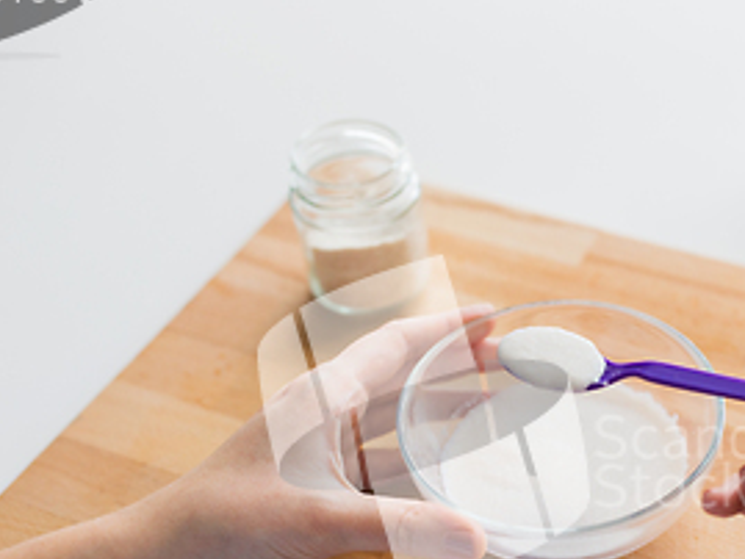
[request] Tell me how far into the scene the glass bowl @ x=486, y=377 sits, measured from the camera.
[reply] 58.5 centimetres
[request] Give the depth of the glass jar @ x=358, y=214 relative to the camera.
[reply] 61.9 centimetres
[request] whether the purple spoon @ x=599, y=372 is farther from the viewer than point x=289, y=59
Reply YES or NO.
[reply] NO
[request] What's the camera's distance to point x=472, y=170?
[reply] 73.1 centimetres
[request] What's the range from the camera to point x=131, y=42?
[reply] 83.3 centimetres
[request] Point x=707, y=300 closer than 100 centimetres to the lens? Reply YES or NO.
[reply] YES
